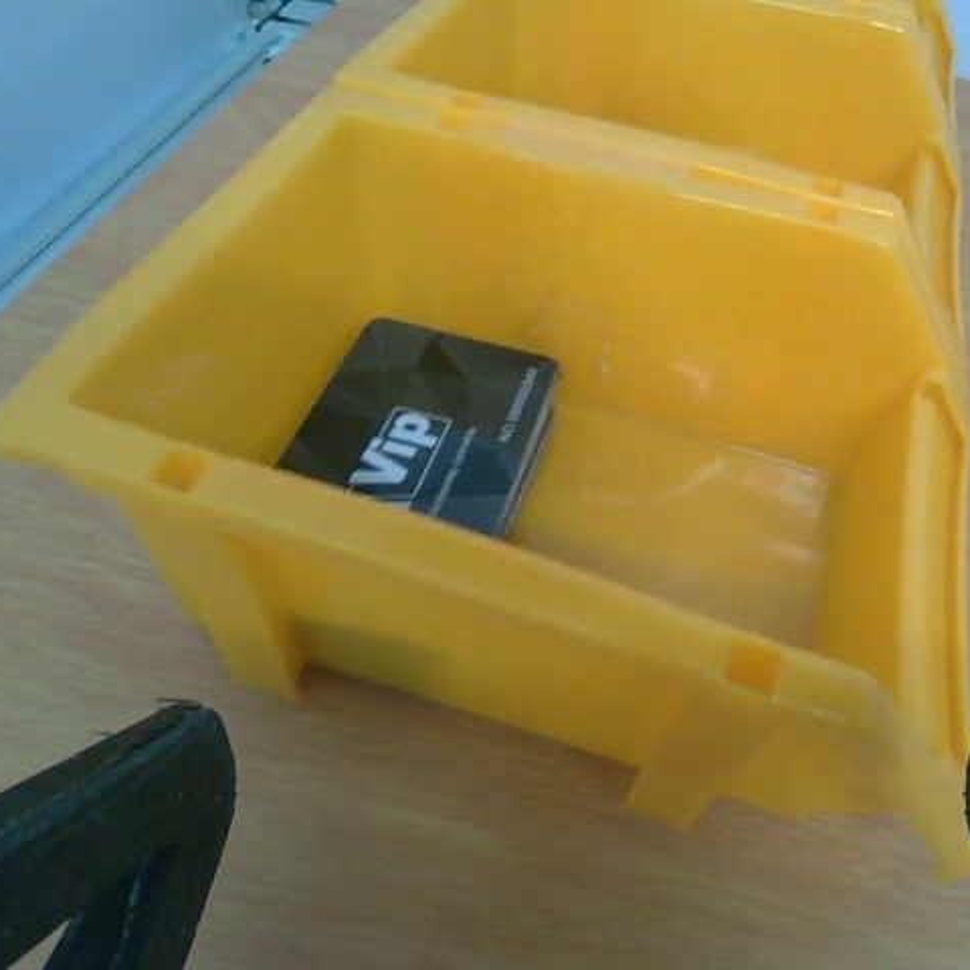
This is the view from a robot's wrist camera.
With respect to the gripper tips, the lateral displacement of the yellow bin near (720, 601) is 3.0 centimeters right.
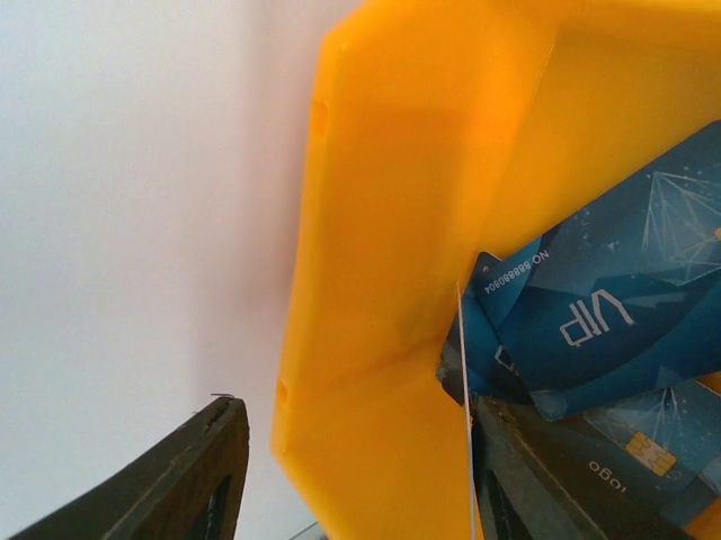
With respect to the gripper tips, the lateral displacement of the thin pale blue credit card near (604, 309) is 7.2 centimeters right.
